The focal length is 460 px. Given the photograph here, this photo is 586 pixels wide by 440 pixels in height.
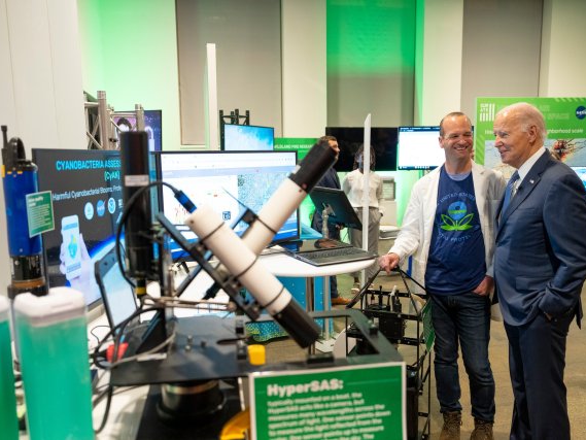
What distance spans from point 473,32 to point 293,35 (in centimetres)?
278

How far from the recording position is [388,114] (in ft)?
22.5

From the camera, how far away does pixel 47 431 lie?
734 millimetres

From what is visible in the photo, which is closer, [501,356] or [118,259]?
[118,259]

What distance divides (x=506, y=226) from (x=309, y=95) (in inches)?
192

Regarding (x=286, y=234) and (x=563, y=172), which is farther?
(x=286, y=234)

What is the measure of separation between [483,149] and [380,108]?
1635mm

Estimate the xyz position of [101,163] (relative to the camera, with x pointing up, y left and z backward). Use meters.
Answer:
(0.18, 0.60, -1.44)

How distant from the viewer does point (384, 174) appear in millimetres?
6930

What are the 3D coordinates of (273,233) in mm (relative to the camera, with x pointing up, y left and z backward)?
(-23, 34, -790)

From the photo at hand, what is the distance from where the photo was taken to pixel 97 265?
1.00m

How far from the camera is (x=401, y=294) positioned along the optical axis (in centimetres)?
192

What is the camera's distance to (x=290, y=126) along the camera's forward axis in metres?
6.29

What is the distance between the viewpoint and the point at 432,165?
574 centimetres

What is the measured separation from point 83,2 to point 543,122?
4.64m

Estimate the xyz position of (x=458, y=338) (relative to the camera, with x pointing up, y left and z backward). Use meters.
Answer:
(-0.56, -0.78, -2.13)

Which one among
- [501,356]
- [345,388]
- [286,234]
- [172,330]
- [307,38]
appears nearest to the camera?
[345,388]

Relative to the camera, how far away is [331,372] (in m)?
0.71

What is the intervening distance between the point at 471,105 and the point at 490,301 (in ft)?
18.8

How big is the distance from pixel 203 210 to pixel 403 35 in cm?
686

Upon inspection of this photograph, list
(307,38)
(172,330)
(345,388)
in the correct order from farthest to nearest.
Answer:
(307,38) > (172,330) > (345,388)

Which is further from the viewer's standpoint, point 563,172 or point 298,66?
point 298,66

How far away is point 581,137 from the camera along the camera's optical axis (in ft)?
20.5
